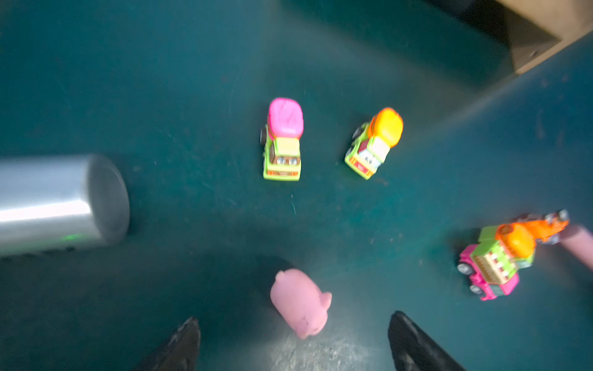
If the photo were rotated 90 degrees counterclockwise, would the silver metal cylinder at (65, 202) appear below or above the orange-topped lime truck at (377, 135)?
below
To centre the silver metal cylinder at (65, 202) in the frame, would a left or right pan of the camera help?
left
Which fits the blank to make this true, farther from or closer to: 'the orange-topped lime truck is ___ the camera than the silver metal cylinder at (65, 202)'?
farther from
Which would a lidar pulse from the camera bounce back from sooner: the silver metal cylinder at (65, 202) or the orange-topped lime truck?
the silver metal cylinder
